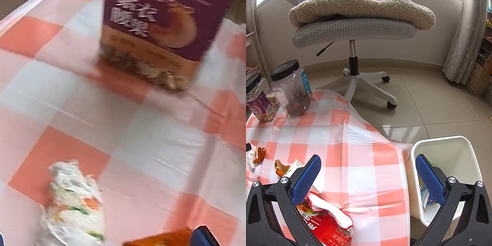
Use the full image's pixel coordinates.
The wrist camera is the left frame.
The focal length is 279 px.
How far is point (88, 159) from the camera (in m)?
0.204
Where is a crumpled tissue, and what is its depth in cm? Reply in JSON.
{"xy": [70, 229], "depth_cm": 15.1}
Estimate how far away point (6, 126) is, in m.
0.214
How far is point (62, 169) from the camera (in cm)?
17.4
